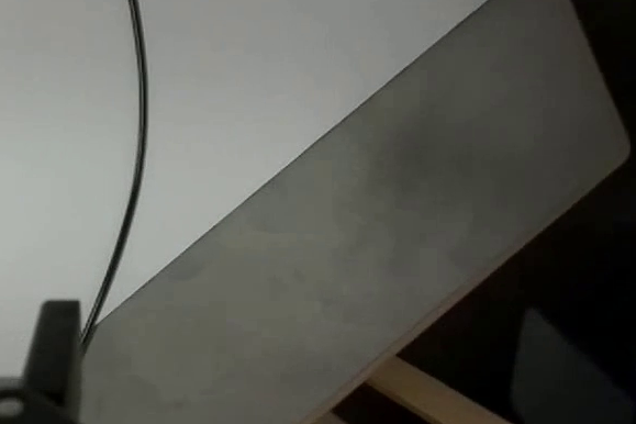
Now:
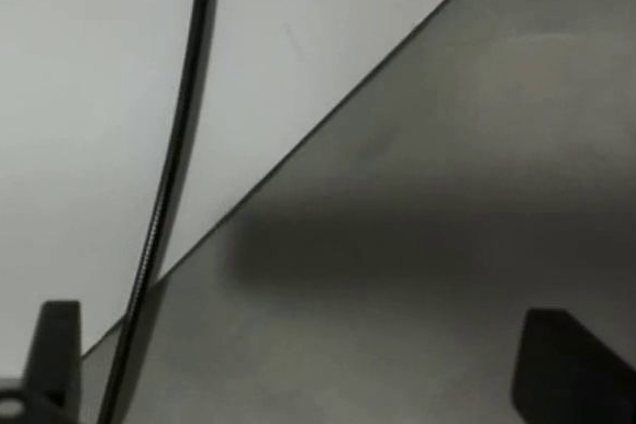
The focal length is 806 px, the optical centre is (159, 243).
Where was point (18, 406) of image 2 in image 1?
on the gripper
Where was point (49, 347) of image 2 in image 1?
on the gripper
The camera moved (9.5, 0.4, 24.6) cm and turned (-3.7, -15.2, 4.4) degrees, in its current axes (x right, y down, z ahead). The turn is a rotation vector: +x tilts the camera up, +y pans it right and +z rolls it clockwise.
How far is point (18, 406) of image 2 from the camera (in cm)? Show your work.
In image 1: it moves with the camera, so can't triangulate
Depth by eye ≈ 11.5 cm
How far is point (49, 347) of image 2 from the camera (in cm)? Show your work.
In image 1: it moves with the camera, so can't triangulate
Depth by eye ≈ 13.5 cm
